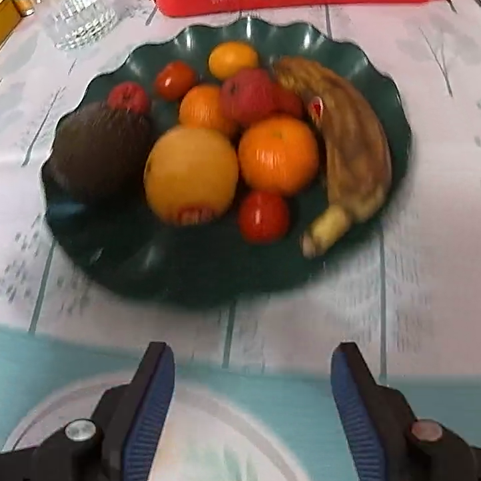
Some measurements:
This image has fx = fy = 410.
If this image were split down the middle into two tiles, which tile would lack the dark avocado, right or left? right
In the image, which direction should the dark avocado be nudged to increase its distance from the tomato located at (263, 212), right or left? left
